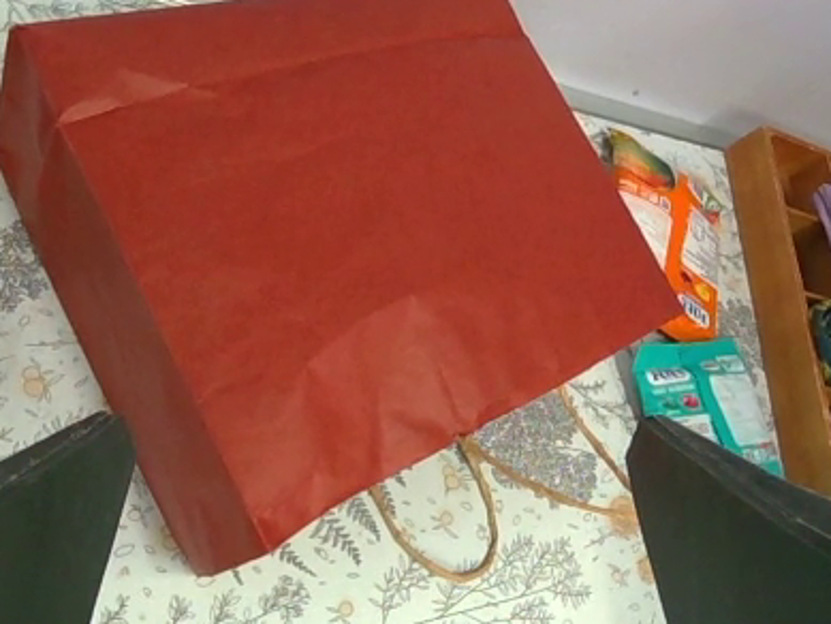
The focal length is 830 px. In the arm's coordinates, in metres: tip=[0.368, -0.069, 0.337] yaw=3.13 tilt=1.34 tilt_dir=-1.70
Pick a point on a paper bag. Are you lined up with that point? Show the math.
Paper bag: at (334, 231)
Spot straight below the gripper: (81, 606)
Error right in the picture ≈ 0.072 m
Error up in the picture ≈ 0.166 m
Picture right, in the arm's axes = (cos(yaw), sin(yaw)) = (cos(3.13), sin(3.13)) = (-1.000, 0.012)
Picture up, in the arm's axes = (-sin(yaw), cos(yaw)) = (-0.012, -1.000)
Move = error right × picture right + error up × picture up = 0.072 × (-1.000, 0.012) + 0.166 × (-0.012, -1.000) = (-0.074, -0.165) m
Goal = tip + move = (0.368, -0.069) + (-0.074, -0.165) = (0.294, -0.234) m
Distance to move = √((-0.074)² + (-0.165)²) = 0.181 m
Lined up (within 0.02 m)? 0.181 ≥ 0.02, so no
